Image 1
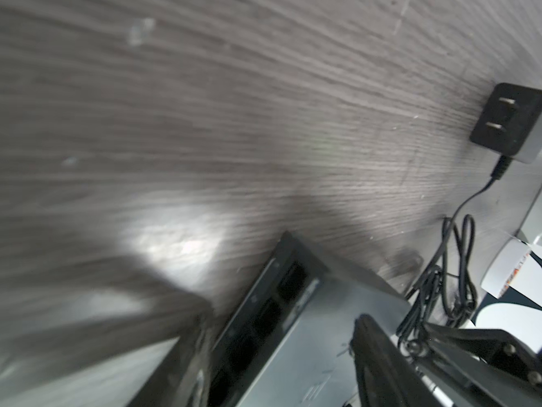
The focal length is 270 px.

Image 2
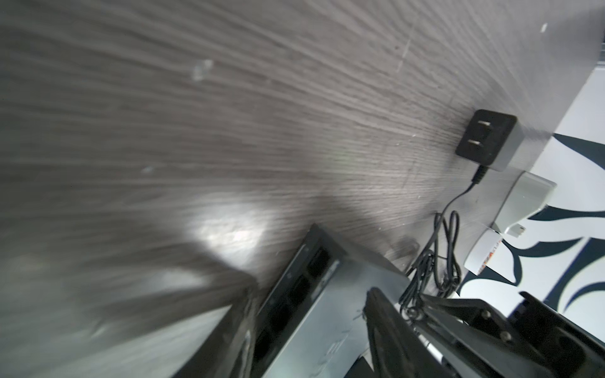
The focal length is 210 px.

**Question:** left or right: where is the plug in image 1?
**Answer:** Right.

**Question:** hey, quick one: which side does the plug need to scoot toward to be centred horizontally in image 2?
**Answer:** Left.

